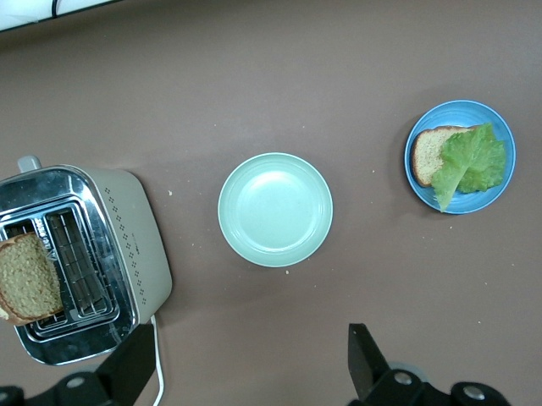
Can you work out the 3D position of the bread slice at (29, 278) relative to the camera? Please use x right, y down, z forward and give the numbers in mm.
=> (-299, 88, 398)
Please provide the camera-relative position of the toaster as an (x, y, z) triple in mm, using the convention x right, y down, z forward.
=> (-227, 12, 406)
